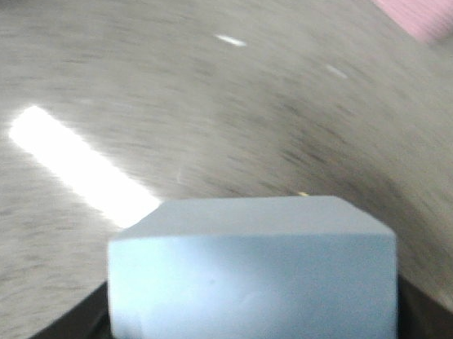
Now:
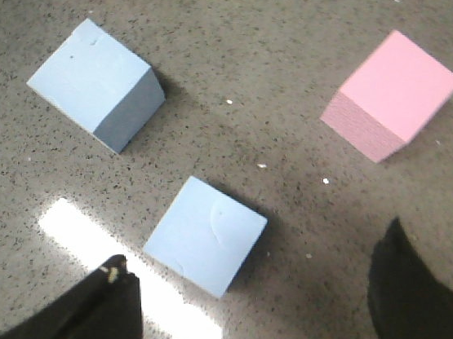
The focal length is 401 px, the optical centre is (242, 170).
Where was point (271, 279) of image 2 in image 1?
hidden
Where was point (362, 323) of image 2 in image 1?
hidden
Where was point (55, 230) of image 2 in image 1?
out of view
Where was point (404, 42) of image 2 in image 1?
out of view
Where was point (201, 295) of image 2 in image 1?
hidden
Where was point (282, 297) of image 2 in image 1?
hidden
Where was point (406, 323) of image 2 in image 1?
on the gripper
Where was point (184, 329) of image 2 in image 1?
hidden
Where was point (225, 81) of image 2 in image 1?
out of view
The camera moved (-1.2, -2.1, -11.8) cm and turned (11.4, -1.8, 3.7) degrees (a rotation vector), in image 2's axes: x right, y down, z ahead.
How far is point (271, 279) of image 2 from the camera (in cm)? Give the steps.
Same point in image 1: hidden, so can't triangulate
Depth ≈ 30.4 cm
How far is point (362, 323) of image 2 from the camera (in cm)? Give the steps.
Same point in image 1: hidden, so can't triangulate
Depth ≈ 30.0 cm
